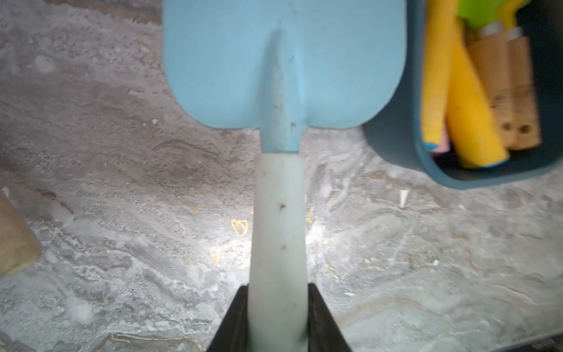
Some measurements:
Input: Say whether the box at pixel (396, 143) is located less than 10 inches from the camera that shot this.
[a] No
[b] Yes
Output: b
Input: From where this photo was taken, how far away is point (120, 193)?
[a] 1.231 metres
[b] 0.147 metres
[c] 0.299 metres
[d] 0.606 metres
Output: b
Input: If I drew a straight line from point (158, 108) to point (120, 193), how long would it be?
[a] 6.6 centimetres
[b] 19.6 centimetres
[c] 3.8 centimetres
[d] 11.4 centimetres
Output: a
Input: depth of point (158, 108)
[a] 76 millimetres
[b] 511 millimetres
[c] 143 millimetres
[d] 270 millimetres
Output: c
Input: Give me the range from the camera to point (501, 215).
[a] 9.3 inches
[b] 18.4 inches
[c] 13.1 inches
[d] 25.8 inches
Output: a
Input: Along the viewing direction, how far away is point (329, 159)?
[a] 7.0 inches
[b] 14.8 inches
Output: a
